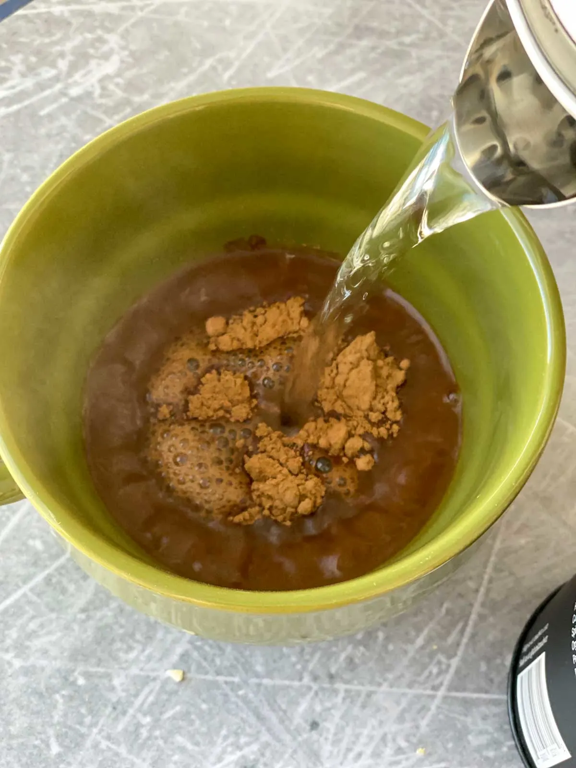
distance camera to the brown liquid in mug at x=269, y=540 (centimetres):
24
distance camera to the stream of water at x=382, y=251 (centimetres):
23
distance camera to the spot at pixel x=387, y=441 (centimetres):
25
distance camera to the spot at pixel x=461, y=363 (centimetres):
25
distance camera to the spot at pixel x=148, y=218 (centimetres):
25
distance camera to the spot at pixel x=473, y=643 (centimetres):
24
